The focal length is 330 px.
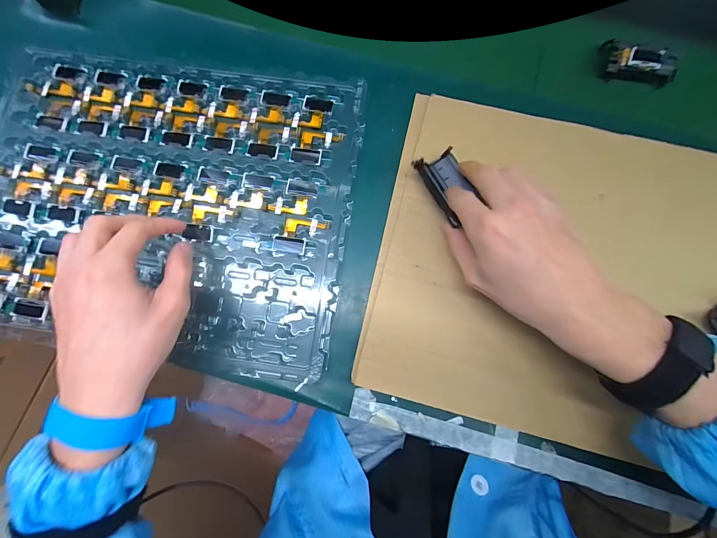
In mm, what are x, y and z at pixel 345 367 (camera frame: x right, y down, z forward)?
(-12, 90, 301)

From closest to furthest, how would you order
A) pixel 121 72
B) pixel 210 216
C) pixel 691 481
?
pixel 691 481
pixel 210 216
pixel 121 72

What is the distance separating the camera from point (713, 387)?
0.638ft

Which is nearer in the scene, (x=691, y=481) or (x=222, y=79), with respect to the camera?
(x=691, y=481)

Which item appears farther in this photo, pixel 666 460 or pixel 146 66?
pixel 146 66

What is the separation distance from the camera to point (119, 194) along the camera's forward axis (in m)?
0.329

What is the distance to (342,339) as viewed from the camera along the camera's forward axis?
30.6cm

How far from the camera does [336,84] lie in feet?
1.122

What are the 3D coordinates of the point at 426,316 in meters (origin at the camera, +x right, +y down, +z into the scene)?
(0.062, 0.043, 0.299)

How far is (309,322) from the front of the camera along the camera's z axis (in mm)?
306

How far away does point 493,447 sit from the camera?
28.9 cm

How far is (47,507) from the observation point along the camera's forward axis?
19.3 centimetres

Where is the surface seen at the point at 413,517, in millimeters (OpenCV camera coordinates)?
(53, 243, 321)

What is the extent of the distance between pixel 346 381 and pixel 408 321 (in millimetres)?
79

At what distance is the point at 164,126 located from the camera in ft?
1.120

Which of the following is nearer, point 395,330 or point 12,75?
point 395,330

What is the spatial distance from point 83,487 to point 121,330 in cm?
9.4

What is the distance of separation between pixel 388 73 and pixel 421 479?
432 millimetres

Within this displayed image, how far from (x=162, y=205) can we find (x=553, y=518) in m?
0.546

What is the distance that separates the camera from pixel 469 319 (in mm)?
290

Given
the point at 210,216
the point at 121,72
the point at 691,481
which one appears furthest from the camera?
the point at 121,72

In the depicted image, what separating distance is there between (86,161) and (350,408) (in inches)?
14.11

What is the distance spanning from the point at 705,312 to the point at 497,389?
0.651 ft
